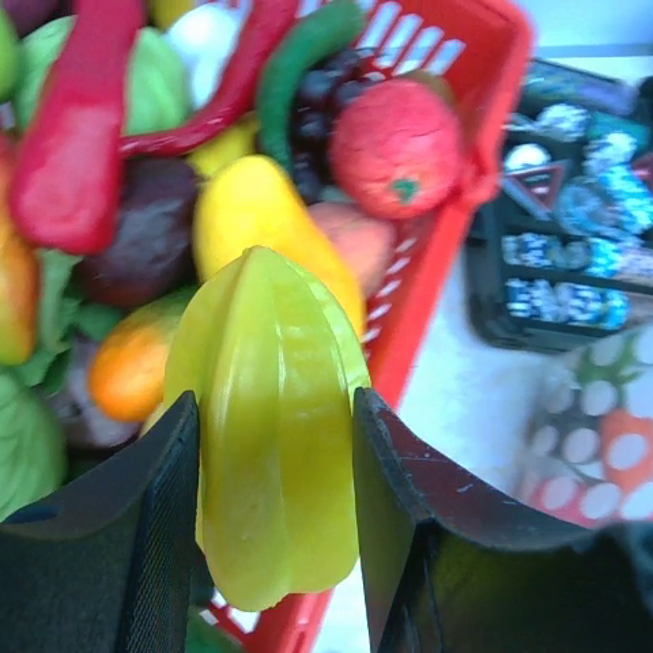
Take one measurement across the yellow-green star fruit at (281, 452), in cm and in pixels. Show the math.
Actual span: about 8.9 cm
Edge pixels: (231, 263), (318, 592)
Span in the image = sqrt((318 - 231)^2 + (592 - 263)^2) = 340 px
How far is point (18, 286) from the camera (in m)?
0.254
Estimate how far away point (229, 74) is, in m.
0.334
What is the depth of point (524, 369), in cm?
56.2
